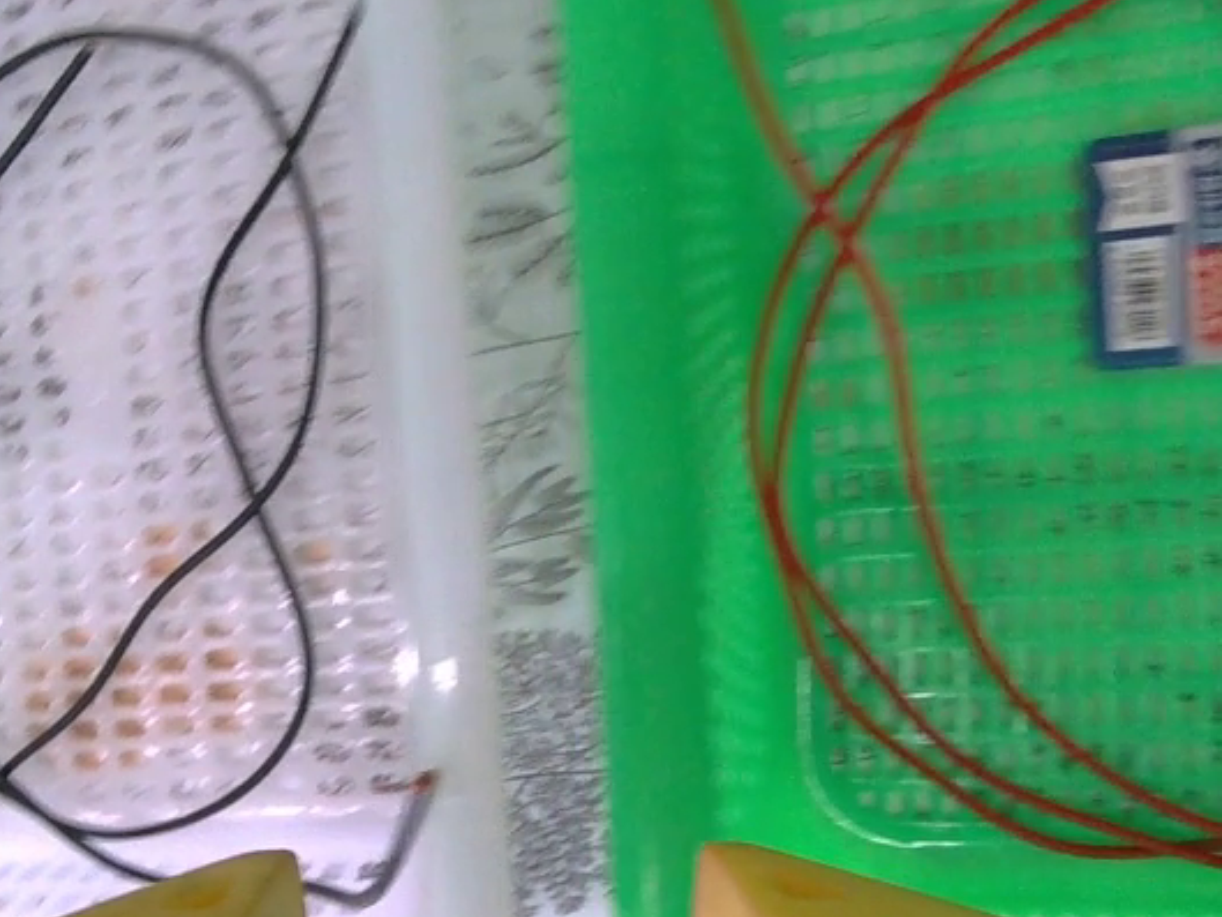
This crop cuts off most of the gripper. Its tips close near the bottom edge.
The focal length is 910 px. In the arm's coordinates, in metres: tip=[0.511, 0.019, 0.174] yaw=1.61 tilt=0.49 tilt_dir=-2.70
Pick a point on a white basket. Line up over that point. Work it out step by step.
White basket: pixel (54, 465)
Going straight down, the gripper lands at: (610, 684)
Error right in the picture ~ -0.166 m
Error up in the picture ~ 0.065 m
Picture right, in the arm's axes = (cos(yaw), sin(yaw)) = (cos(1.61), sin(1.61)) = (-0.039, 0.999)
Picture up, in the arm's axes = (-sin(yaw), cos(yaw)) = (-0.999, -0.039)
Move = error right * picture right + error up * picture up = -0.166 * (-0.039, 0.999) + 0.065 * (-0.999, -0.039) = (-0.058, -0.168) m
Target = tip + move = (0.511, 0.019) + (-0.058, -0.168) = (0.453, -0.149) m
Distance to move = sqrt((-0.058)**2 + (-0.168)**2) = 0.178 m
Lined up before the move (within 0.02 m)? 0.178 >= 0.02, so no
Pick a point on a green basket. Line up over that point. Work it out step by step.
Green basket: pixel (1075, 470)
Going straight down, the gripper lands at: (610, 684)
Error right in the picture ~ 0.113 m
Error up in the picture ~ 0.053 m
Picture right, in the arm's axes = (cos(yaw), sin(yaw)) = (cos(1.61), sin(1.61)) = (-0.039, 0.999)
Picture up, in the arm's axes = (-sin(yaw), cos(yaw)) = (-0.999, -0.039)
Move = error right * picture right + error up * picture up = 0.113 * (-0.039, 0.999) + 0.053 * (-0.999, -0.039) = (-0.057, 0.111) m
Target = tip + move = (0.511, 0.019) + (-0.057, 0.111) = (0.454, 0.130) m
Distance to move = sqrt((-0.057)**2 + 0.111**2) = 0.125 m
Lined up before the move (within 0.02 m)? 0.125 >= 0.02, so no
